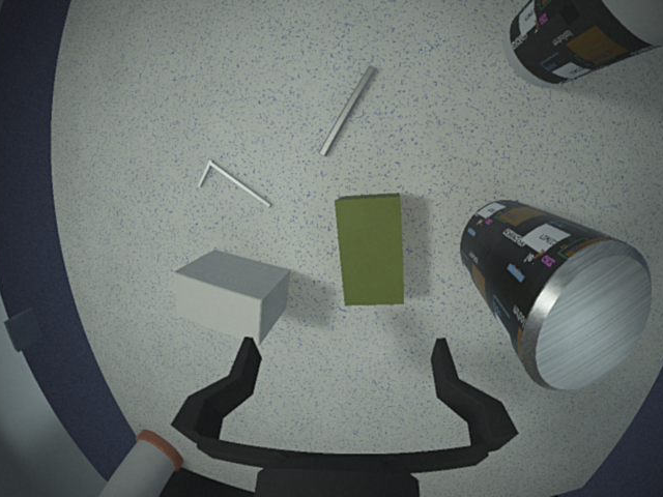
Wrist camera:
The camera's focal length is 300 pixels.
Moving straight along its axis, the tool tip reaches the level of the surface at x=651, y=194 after 9 cm.
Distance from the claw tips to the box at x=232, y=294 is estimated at 8 cm.
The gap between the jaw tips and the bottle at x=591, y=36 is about 19 cm.
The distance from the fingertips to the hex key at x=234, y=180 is 15 cm.
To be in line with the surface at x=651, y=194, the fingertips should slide 26 cm to the right.
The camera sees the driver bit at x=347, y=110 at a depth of 18 cm.
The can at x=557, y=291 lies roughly 10 cm from the fingertips.
